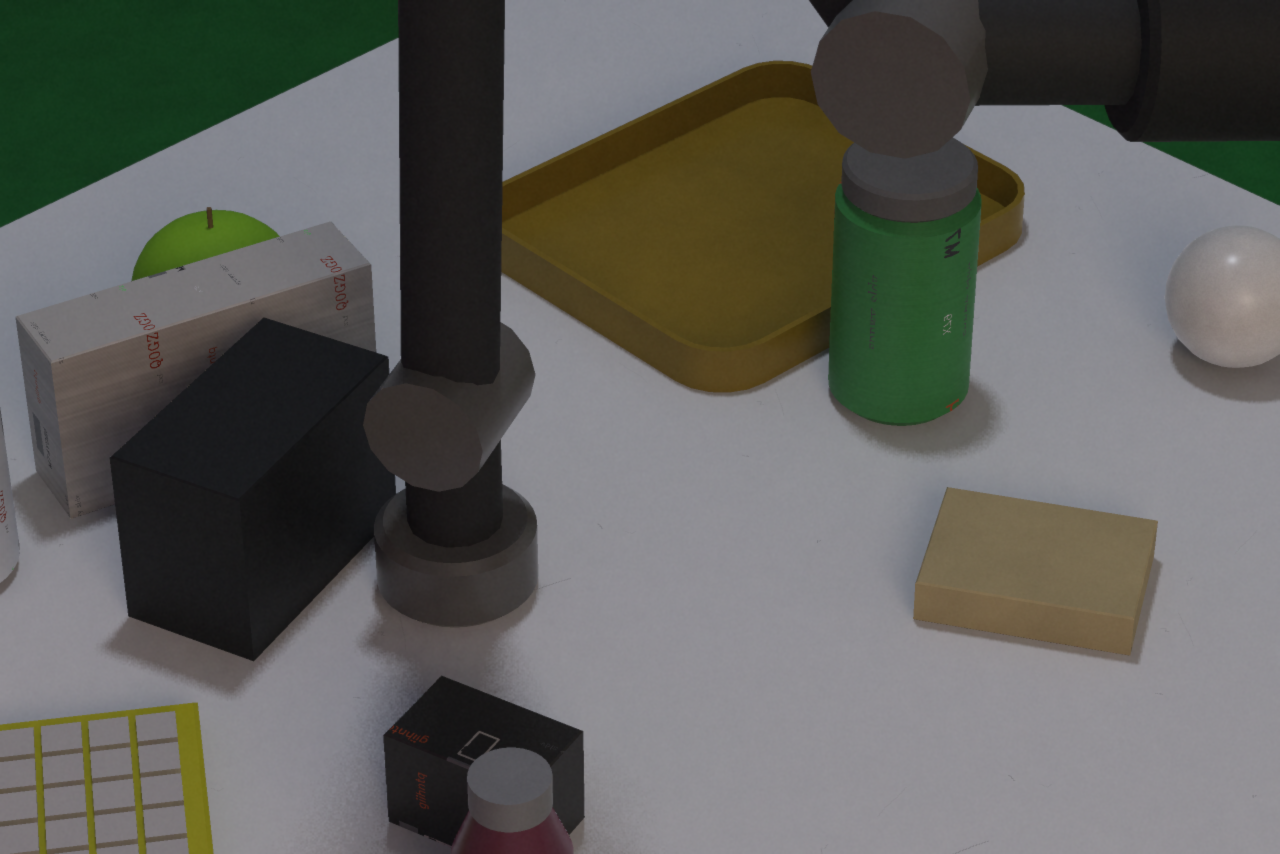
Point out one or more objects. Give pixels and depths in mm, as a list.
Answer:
- jar [904,283]: 1509 mm

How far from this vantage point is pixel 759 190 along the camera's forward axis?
1.721 meters

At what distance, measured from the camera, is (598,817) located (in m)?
1.350

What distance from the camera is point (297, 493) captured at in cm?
142.0

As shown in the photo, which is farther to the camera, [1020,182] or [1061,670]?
[1020,182]

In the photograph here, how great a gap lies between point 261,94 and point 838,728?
1.809 m

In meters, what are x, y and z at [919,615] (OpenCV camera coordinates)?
(0.119, 0.080, 1.447)

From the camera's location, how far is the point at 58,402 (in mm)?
1469

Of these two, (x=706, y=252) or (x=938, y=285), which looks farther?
(x=706, y=252)

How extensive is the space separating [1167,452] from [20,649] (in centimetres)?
52.2

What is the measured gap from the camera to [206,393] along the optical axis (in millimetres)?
1436

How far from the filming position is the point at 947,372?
5.071ft

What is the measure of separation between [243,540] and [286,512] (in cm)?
3.2

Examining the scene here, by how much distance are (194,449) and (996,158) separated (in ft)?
1.732

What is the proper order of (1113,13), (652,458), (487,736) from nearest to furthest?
(1113,13) < (487,736) < (652,458)

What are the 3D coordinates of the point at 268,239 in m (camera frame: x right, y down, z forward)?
(-0.172, -0.087, 1.570)

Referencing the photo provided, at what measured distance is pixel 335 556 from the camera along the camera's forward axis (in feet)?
4.814

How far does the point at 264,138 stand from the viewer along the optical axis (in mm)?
1769
